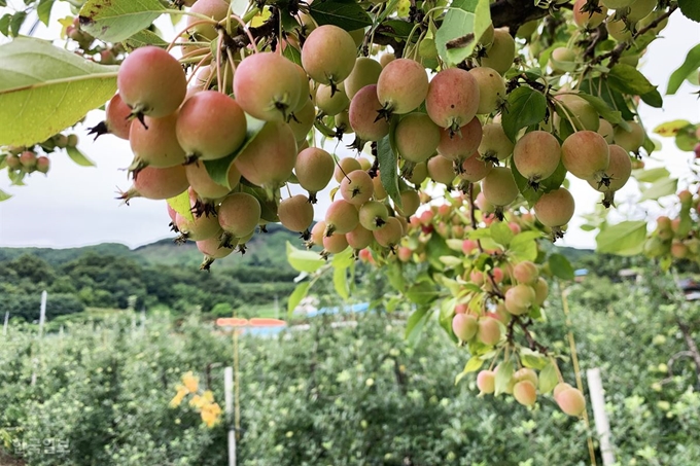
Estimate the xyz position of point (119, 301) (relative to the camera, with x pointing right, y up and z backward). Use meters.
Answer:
(-0.98, -0.29, -2.16)

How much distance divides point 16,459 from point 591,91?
1.46 meters

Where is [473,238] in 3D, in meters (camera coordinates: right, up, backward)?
(0.21, -0.01, -0.89)

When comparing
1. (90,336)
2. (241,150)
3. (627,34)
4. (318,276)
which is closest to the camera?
(241,150)

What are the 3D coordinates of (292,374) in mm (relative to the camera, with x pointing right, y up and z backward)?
(-305, -758, -2711)

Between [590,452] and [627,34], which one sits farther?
[590,452]

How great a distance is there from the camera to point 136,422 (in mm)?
2117

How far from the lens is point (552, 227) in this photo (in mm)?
461

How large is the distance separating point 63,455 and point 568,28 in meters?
1.92

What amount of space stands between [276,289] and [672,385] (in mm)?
2170

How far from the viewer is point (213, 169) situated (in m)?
0.29

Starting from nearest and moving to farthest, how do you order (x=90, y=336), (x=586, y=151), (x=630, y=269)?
1. (x=586, y=151)
2. (x=90, y=336)
3. (x=630, y=269)

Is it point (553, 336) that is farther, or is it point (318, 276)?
point (553, 336)

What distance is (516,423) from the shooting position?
247 centimetres

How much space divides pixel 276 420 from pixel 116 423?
69 cm

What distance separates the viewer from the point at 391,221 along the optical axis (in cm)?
52

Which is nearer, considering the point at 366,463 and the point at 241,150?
the point at 241,150

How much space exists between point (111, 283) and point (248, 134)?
6.38ft

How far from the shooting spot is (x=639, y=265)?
11.5 feet

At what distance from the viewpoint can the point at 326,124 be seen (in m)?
0.55

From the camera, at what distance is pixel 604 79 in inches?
25.8

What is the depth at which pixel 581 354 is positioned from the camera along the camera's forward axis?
9.95 ft

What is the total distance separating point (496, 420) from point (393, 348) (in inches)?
24.2
